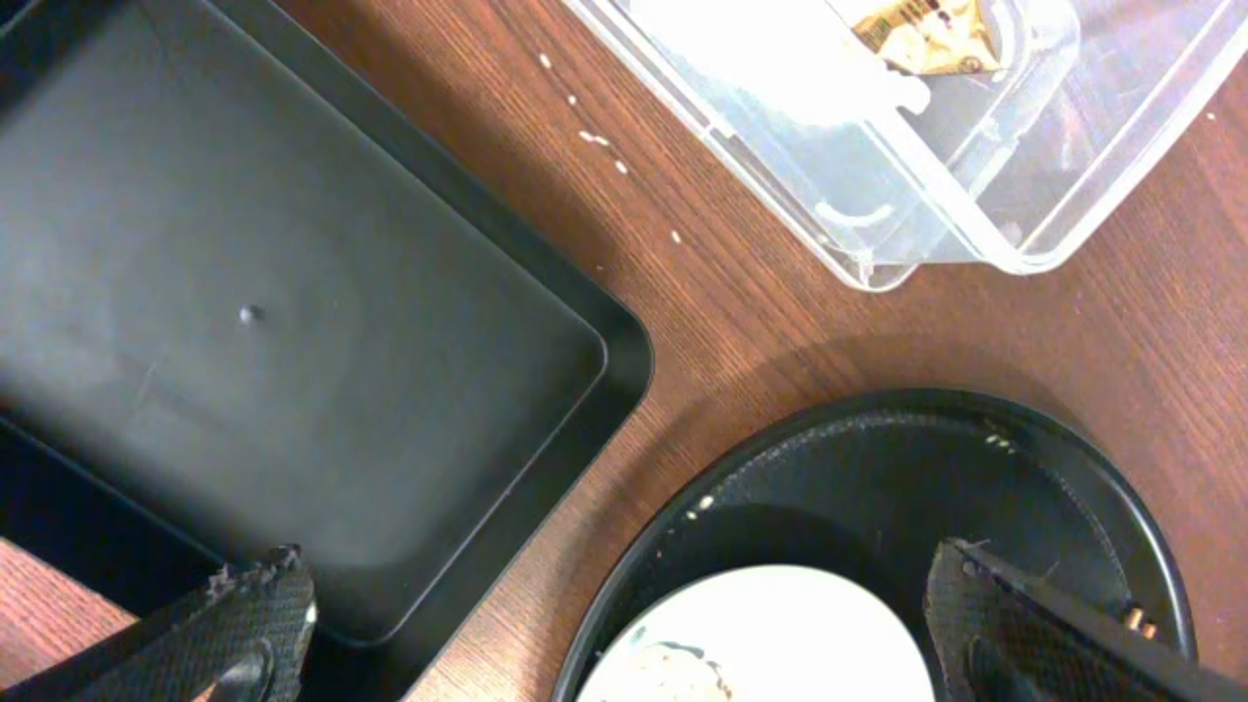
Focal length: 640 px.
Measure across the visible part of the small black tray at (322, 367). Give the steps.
True size ~ 19.3 cm
Edge pixels: (46, 559), (401, 116)
Apparent size = sqrt((401 - 46)**2 + (559 - 116)**2) = 568 px
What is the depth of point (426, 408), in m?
0.263
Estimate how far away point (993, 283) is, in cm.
33.2
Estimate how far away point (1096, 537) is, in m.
0.348
